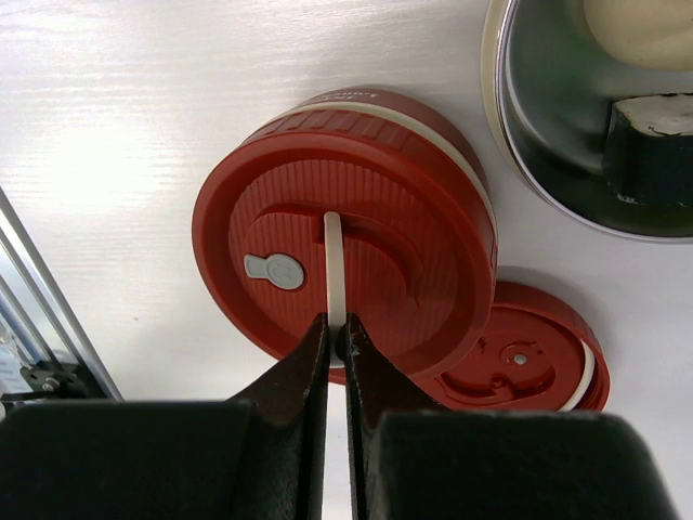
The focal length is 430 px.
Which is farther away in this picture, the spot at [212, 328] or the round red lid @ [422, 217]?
The spot at [212, 328]
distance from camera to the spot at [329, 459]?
0.085 m
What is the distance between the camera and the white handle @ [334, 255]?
0.130 m
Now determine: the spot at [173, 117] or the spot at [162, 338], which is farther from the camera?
The spot at [162, 338]
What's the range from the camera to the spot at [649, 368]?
0.223 m
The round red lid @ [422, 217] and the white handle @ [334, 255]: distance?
0.029 m
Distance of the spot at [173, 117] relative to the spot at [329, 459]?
0.187 m
